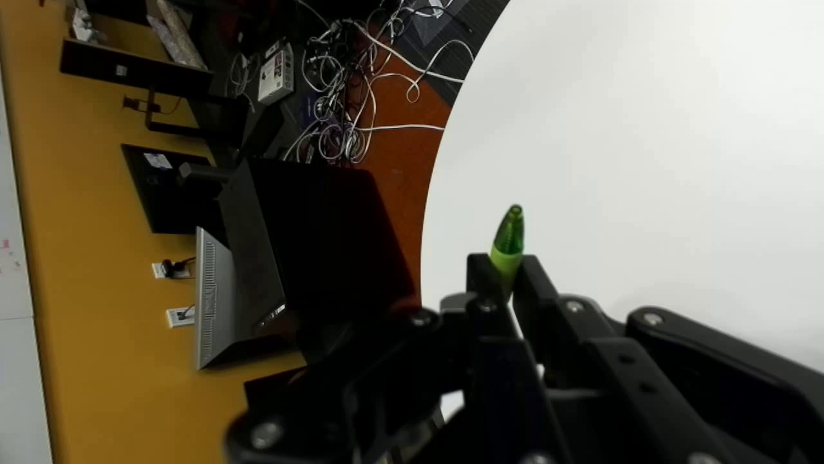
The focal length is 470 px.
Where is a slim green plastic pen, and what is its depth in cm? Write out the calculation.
Location: (510, 234)
Edge pixels: (492, 243), (523, 253)
Size in pixels = √((523 − 492)² + (253 − 243)²) = 33 px
Physical size ≈ 1.1 cm
Distance = focal length × physical size ÷ size in pixels = 470 × 1.1 ÷ 33 = 15.7 cm
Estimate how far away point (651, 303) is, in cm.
29.3
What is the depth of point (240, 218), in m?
1.389
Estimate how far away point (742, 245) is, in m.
0.259
